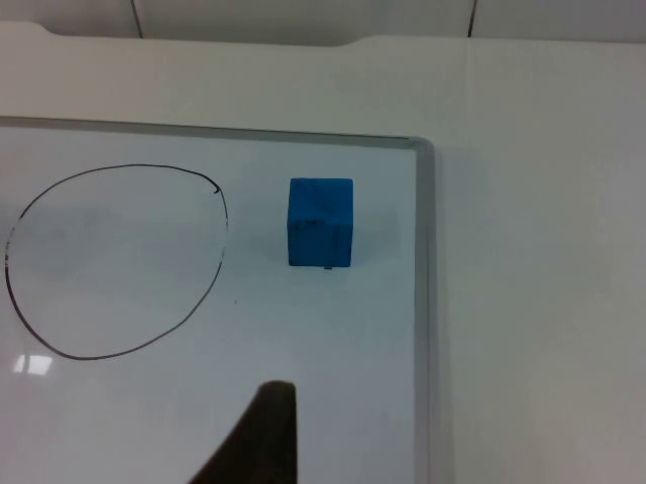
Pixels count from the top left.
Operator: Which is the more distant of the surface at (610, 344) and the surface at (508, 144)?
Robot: The surface at (508, 144).
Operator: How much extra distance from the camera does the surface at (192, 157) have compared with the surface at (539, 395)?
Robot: 0.165 m.
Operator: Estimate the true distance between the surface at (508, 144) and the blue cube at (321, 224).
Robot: 0.243 m.
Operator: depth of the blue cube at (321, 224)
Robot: 0.453 m.
